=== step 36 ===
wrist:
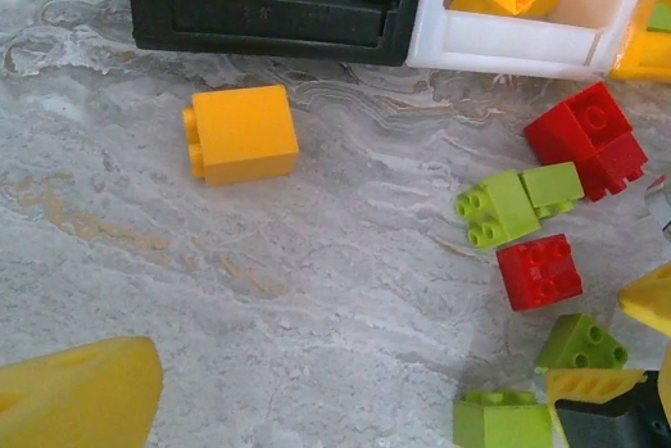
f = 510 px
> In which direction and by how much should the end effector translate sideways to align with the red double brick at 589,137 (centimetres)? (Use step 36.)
About 9.5 centimetres right.
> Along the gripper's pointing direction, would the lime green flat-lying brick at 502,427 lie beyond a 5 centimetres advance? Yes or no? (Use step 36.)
Yes.
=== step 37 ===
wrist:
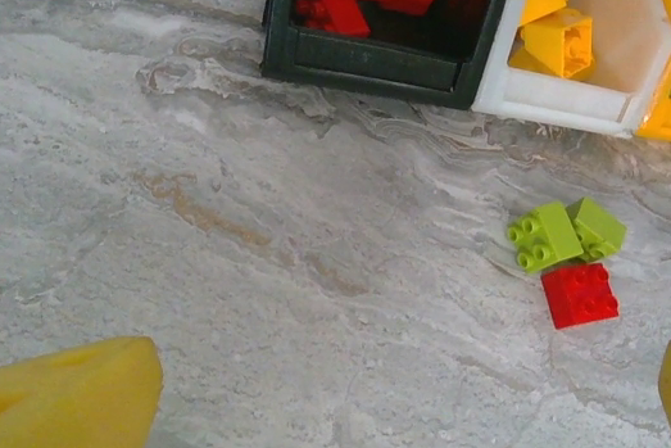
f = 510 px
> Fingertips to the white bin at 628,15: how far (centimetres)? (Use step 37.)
Approximately 32.3 centimetres.
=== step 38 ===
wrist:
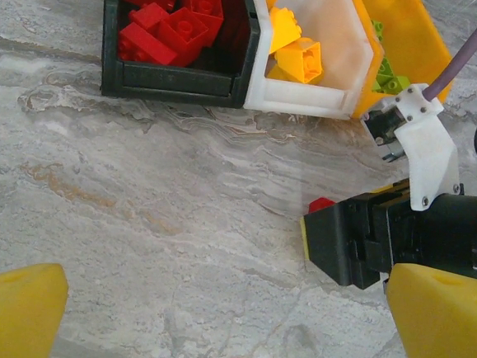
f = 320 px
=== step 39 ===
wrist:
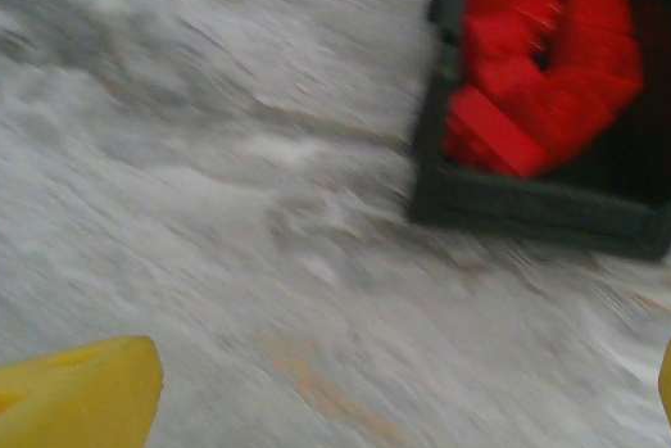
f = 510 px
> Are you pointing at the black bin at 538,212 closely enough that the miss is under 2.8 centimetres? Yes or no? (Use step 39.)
No.
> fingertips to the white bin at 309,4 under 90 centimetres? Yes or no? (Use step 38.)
Yes.
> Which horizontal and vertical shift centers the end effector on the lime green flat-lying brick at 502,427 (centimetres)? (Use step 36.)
Slide 3.9 centimetres right and 10.9 centimetres down.
